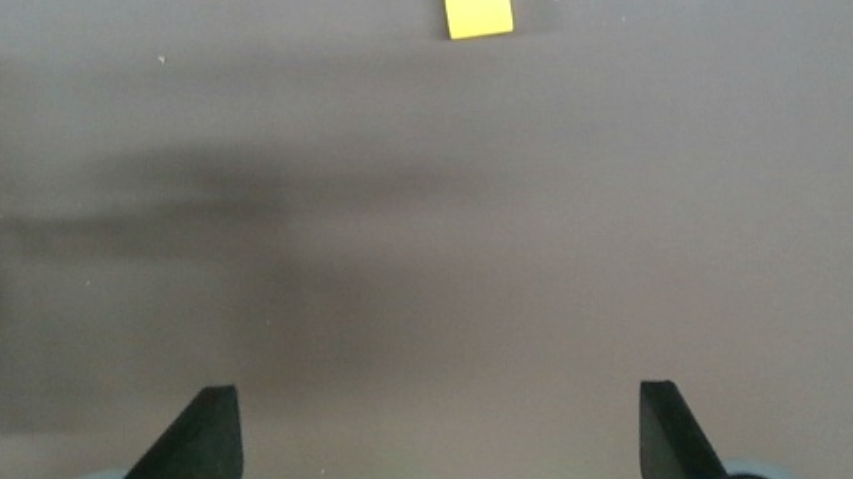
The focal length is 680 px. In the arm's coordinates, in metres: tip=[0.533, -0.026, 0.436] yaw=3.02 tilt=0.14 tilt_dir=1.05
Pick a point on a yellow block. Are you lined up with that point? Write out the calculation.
Yellow block: pixel (478, 2)
Where the gripper would land: (495, 90)
Error right in the picture ≈ -0.011 m
Error up in the picture ≈ 0.077 m
Picture right, in the arm's axes = (cos(yaw), sin(yaw)) = (cos(3.02), sin(3.02)) = (-0.993, 0.121)
Picture up, in the arm's axes = (-sin(yaw), cos(yaw)) = (-0.121, -0.993)
Move = error right × picture right + error up × picture up = -0.011 × (-0.993, 0.121) + 0.077 × (-0.121, -0.993) = (0.002, -0.078) m
Target = tip + move = (0.533, -0.026) + (0.002, -0.078) = (0.535, -0.104) m
Distance to move = √(0.002² + (-0.078)²) = 0.078 m
Lined up (within 0.02 m)? 0.078 ≥ 0.02, so no
